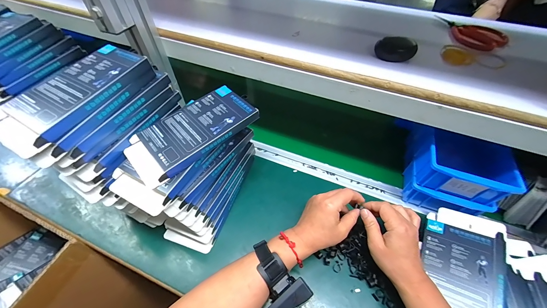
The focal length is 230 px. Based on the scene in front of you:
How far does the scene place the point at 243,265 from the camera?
348 millimetres

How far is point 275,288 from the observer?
34.4cm

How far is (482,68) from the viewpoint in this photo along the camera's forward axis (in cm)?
37.4

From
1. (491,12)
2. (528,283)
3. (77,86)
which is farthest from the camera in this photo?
(491,12)

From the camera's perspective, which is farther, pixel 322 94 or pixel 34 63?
pixel 34 63

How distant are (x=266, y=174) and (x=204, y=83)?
88.9cm

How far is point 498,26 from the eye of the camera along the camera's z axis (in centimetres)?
45.6

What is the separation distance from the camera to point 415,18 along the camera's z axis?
499 millimetres

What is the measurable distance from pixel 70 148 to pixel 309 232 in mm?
344

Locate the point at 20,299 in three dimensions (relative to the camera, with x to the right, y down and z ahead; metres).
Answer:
(-0.374, 0.216, 0.345)

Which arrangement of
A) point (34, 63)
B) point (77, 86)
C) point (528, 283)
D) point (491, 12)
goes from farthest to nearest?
point (491, 12) > point (34, 63) > point (528, 283) > point (77, 86)

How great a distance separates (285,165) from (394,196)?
0.240m

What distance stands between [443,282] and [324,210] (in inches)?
8.78

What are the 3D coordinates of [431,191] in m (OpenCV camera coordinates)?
(0.284, 0.066, 0.418)

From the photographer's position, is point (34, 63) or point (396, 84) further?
point (34, 63)

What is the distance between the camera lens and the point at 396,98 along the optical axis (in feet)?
1.162

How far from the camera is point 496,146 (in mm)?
350

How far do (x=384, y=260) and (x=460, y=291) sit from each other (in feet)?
0.445

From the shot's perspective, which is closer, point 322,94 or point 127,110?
point 127,110

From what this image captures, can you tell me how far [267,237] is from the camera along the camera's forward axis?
0.432m

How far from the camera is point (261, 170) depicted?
50.7 cm

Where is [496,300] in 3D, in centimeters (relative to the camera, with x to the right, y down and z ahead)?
(32.8, 21.5, 34.3)

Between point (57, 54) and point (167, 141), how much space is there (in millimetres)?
403
